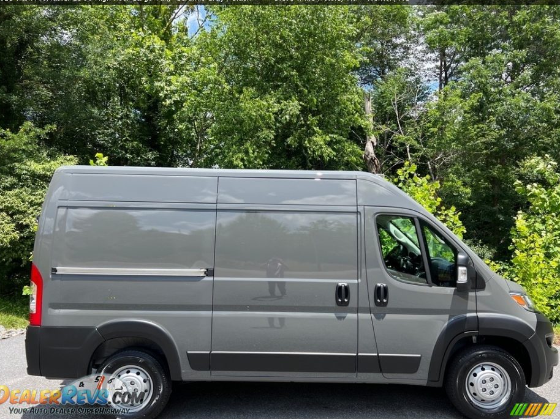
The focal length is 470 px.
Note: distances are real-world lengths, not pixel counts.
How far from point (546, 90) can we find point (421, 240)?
1529 centimetres

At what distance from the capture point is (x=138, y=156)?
17.3 m

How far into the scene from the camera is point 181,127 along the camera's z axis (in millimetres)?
16602

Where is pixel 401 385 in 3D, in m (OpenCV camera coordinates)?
(1.40, 2.03, 5.44)

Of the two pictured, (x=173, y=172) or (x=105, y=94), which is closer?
(x=173, y=172)

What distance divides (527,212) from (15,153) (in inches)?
437

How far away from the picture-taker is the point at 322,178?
4537 mm

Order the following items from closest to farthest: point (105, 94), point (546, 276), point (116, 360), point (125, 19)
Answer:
point (116, 360) < point (546, 276) < point (105, 94) < point (125, 19)

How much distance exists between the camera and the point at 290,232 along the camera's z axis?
14.4ft

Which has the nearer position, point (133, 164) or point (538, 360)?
point (538, 360)

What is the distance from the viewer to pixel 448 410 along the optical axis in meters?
4.69

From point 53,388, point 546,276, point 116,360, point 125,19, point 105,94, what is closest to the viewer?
point 116,360

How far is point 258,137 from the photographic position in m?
14.6

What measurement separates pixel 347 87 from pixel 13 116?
34.5 feet

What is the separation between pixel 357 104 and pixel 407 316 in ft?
44.3

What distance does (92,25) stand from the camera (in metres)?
13.5

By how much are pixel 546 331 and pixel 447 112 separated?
13.5m

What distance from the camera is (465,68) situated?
55.8 ft

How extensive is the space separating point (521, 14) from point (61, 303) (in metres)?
17.7

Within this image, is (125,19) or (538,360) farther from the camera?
(125,19)

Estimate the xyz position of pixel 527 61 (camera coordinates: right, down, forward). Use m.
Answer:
(8.90, -5.32, 17.05)

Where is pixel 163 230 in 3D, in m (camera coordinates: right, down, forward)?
(-1.07, 0.19, 4.37)

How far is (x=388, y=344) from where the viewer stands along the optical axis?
14.2 ft
